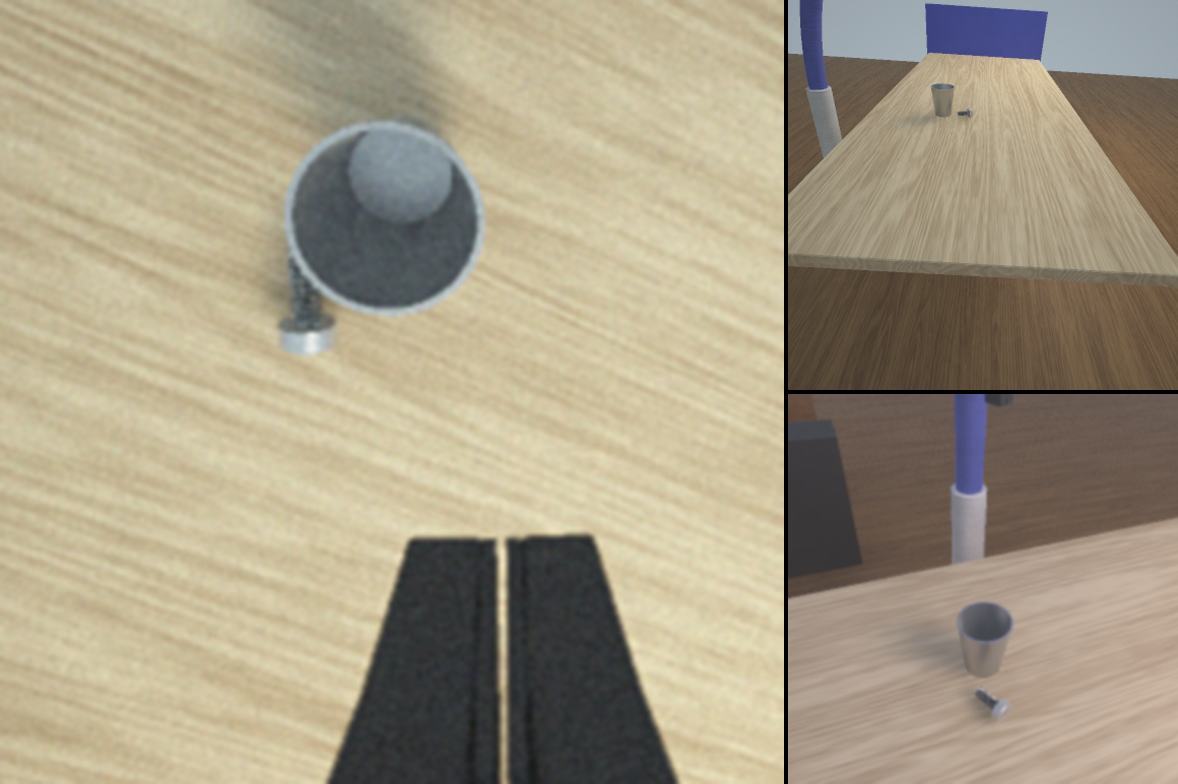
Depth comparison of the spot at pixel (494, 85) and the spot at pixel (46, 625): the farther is the spot at pixel (46, 625).
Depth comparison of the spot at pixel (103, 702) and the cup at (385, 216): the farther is the spot at pixel (103, 702).
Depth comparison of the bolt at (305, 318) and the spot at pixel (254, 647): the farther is the spot at pixel (254, 647).
